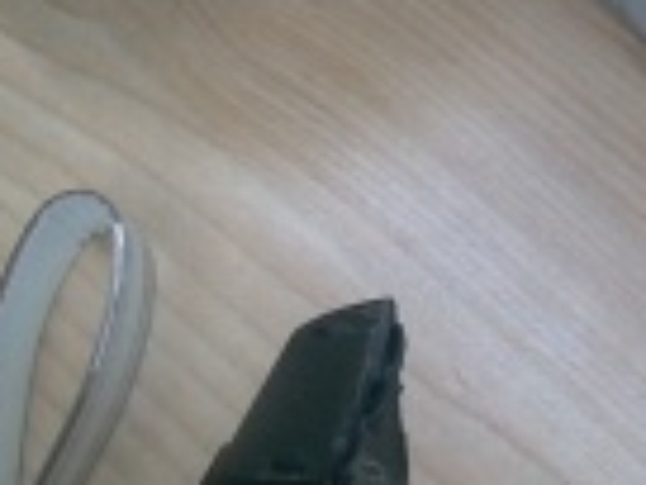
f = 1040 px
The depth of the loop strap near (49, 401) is 7.6 inches.
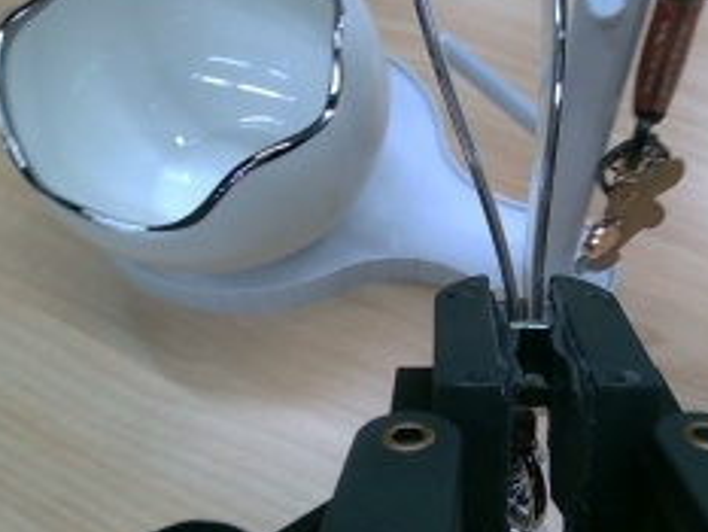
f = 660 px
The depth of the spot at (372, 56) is 9.2 inches.
